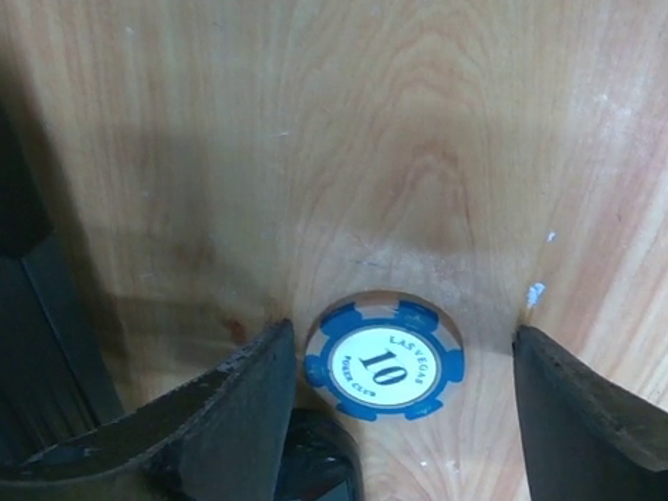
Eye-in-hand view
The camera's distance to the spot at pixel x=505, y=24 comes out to eleven centimetres.
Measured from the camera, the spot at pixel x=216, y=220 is fourteen centimetres away.
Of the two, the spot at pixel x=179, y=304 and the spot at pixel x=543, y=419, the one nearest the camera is the spot at pixel x=543, y=419.
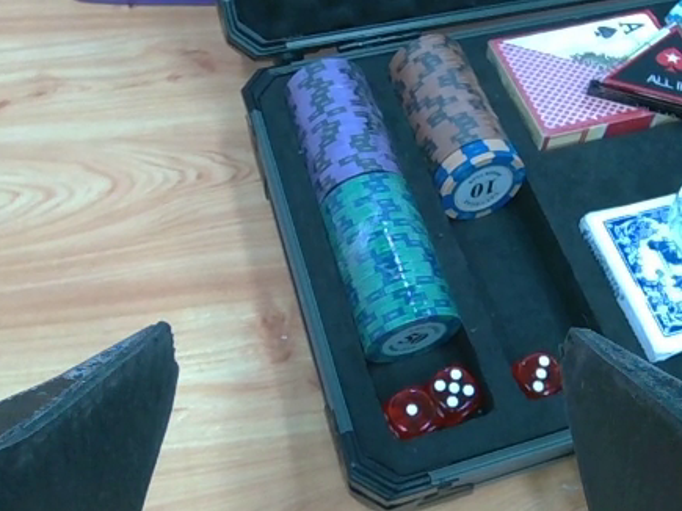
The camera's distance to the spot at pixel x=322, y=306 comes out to twenty-seven centimetres.
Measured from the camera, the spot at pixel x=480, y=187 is twenty-nine centimetres away.
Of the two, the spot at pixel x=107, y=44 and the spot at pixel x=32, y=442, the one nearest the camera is the spot at pixel x=32, y=442.
